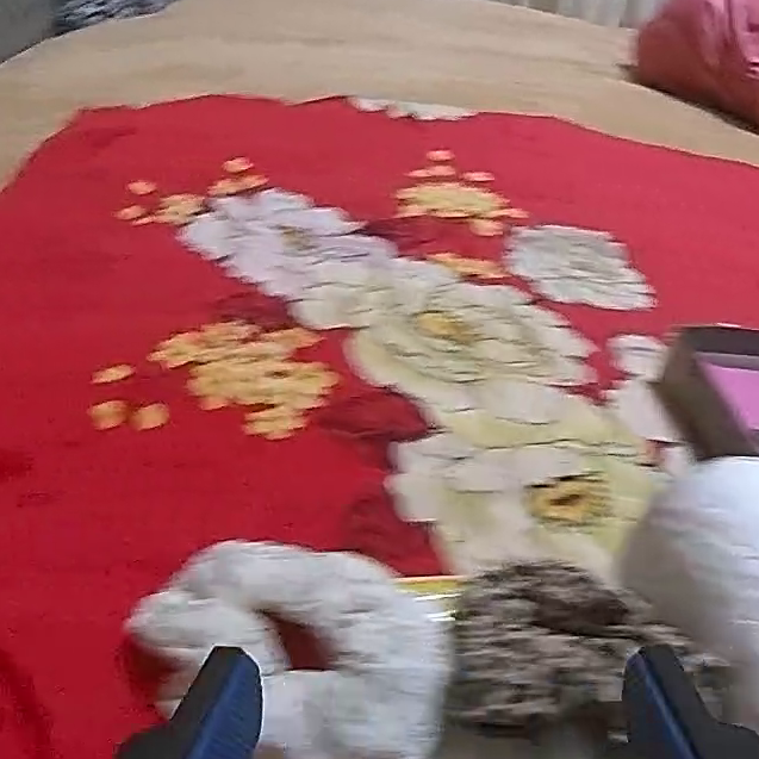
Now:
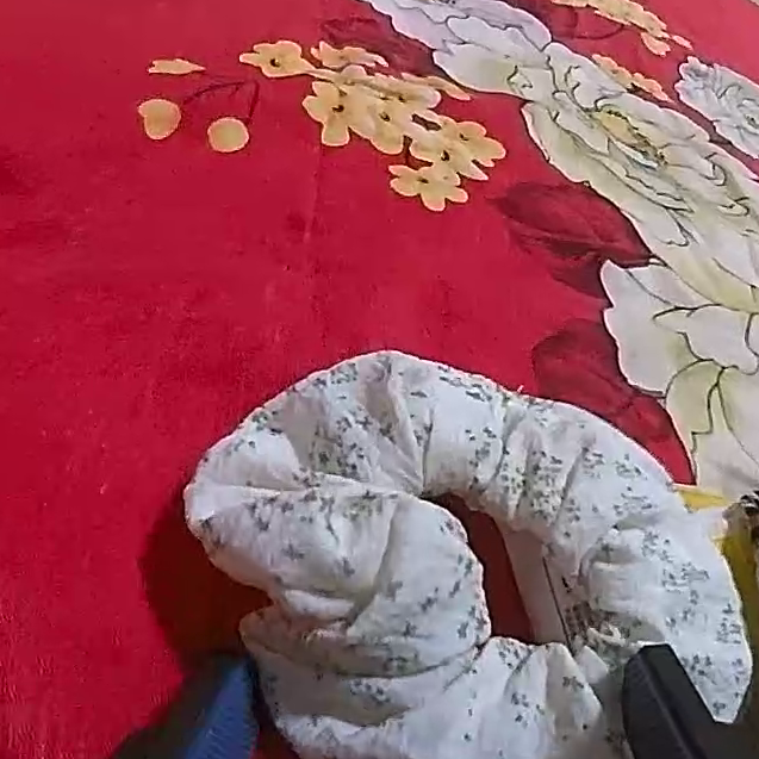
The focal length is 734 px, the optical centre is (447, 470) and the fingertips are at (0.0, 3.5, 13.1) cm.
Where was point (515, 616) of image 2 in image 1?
[311, 658]
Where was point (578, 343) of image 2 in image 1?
[375, 502]
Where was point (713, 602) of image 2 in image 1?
[423, 640]
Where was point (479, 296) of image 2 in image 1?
[302, 490]
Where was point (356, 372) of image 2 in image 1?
[213, 555]
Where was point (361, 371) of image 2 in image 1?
[215, 554]
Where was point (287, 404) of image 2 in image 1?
[179, 575]
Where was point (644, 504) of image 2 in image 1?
[373, 598]
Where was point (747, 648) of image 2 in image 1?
[450, 662]
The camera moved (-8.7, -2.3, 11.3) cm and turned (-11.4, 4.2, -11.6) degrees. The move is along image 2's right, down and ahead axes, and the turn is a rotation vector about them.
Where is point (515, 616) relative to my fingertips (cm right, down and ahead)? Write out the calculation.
Match in image 1: (311, 658)
Lens distortion: small
Without the rotation = (311, 658) rotated by (11.4, -4.2, 11.6) degrees = (239, 475)
Parallax in x = 239 - 515 = -276 px
Pixels from centre = 239 - 447 = -208 px
Depth = (focal length * move right - pixels from centre * move ahead) / parallax = (734 * (-8.7) - (-208) * 11.3) / (-276) = (-6385.8 - (-2350.4)) / (-276) = -4035.4 / (-276) = 14.6 cm
Right of the camera = (x - centre x) * depth / focal length = (515 - 447) * 14.6 / 734 = 1.4 cm
Down from the camera = (y - centre y) * depth / focal length = (616 - 470) * 14.6 / 734 = 2.9 cm
Offset = (right, down, depth) - fingertips = (1.4, 2.9, 14.6) - (0.0, 3.5, 13.1) = (1.4, -0.6, 1.5) cm
Would the fingertips close on that exact spot? no
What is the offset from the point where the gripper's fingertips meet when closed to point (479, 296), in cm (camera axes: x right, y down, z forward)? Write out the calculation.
Match in image 1: (302, 490)
Lens distortion: small
Without the rotation = (302, 490) rotated by (11.4, -4.2, 11.6) degrees = (256, 306)
Parallax in x = 256 - 479 = -223 px
Pixels from centre = 256 - 447 = -191 px
Depth = (focal length * move right - pixels from centre * move ahead) / parallax = (734 * (-8.7) - (-191) * 11.3) / (-223) = (-6385.8 - (-2158.3)) / (-223) = -4227.5 / (-223) = 19.0 cm
Right of the camera = (x - centre x) * depth / focal length = (479 - 447) * 19.0 / 734 = 0.8 cm
Down from the camera = (y - centre y) * depth / focal length = (296 - 470) * 19.0 / 734 = -4.5 cm
Offset = (right, down, depth) - fingertips = (0.8, -4.5, 19.0) - (0.0, 3.5, 13.1) = (0.8, -8.0, 5.9) cm
Would the fingertips close on that exact spot? no
